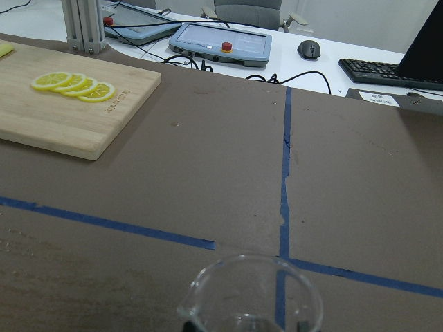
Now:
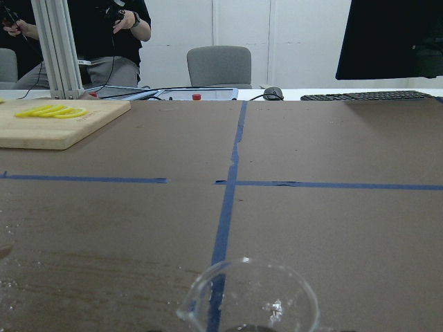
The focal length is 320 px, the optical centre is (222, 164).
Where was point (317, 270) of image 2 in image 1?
out of view
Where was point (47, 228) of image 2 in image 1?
[94, 322]
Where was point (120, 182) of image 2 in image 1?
[163, 241]
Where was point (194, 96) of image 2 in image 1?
[224, 46]
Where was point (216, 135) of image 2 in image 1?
[261, 157]
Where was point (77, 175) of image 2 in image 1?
[114, 218]
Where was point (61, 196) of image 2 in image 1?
[102, 259]
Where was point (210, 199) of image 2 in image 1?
[264, 291]
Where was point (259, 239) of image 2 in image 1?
out of view
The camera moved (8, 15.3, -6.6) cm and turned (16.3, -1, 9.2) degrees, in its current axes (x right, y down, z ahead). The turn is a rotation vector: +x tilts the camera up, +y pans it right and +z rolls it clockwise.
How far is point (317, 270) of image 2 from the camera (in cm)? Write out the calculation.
Match in image 1: out of view, so can't triangulate
Depth by eye ~ 22.4 cm
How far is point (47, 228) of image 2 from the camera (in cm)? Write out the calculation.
Match in image 1: (94, 322)
Lens distortion: small
Without the rotation = (94, 322) rotated by (-16.3, 1, -9.2) degrees = (113, 480)
Disparity in y = 480 - 228 = 252 px
Pixels from centre = 480 - 164 = 316 px
Depth = (focal length * move down - pixels from centre * move ahead) / disparity = (320 * 15.3 - 316 * (-6.6)) / 252 = (4896 - (-2085.6)) / 252 = 6981.6 / 252 = 27.7 cm
